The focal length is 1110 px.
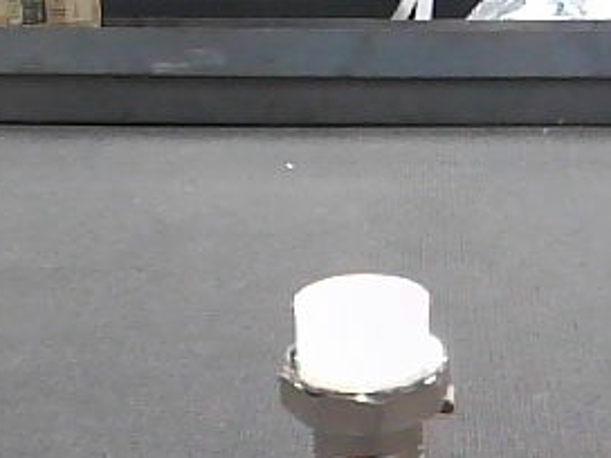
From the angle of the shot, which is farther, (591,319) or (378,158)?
(378,158)

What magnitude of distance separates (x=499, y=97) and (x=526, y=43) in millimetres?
51

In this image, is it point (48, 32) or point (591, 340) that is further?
point (48, 32)

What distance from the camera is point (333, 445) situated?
12.54 inches

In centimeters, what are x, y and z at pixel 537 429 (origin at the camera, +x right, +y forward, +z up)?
(9.0, 42.4, -7.8)

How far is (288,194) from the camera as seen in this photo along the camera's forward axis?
0.722 m

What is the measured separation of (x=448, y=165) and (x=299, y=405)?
49.8cm

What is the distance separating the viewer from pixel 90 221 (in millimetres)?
683

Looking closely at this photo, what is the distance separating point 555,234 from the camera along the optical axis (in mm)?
637

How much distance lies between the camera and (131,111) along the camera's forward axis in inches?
38.40

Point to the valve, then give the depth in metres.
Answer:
(365, 378), 0.300 metres

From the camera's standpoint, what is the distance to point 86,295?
0.573 metres

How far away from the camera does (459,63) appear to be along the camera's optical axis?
93.1 centimetres

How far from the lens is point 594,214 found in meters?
0.669

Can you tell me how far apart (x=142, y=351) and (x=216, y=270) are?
0.319 ft

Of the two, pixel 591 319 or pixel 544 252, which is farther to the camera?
pixel 544 252

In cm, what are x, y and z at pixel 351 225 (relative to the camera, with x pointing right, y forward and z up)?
(2.7, 66.0, 0.2)

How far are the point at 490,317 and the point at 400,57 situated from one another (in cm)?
44.0
